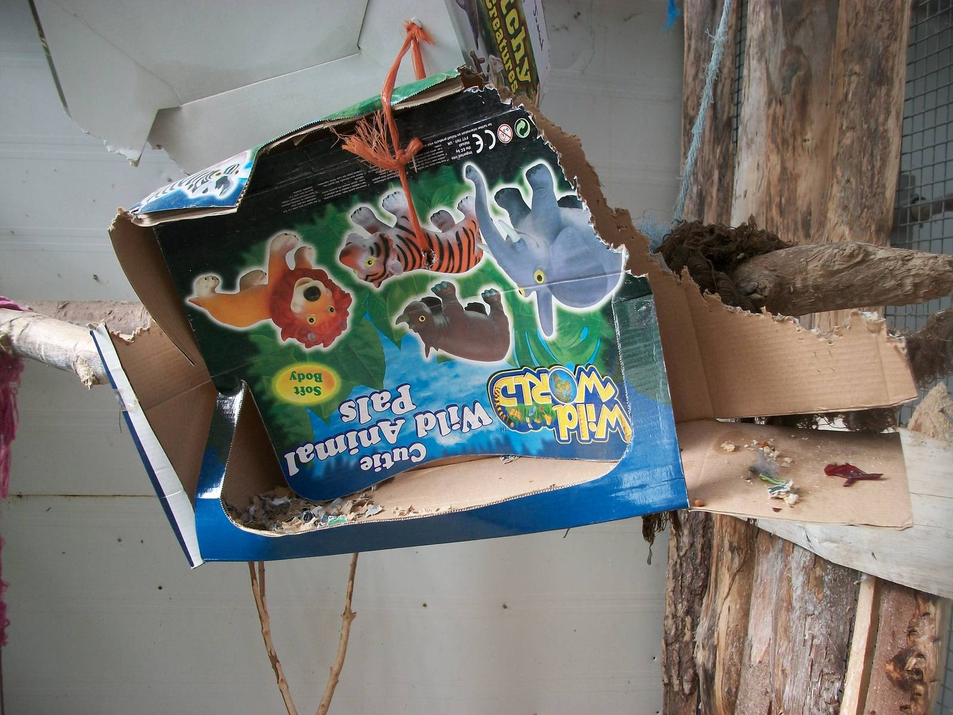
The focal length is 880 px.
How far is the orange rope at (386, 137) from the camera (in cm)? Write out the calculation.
Opposite edges: (421, 26), (418, 248)
Real size ≈ 20.9 cm
Apparent size = √((421 − 418)² + (248 − 26)²) = 222 px
Distance = focal length × real size / apparent size = 880 × 20.9 / 222 = 82.8 cm
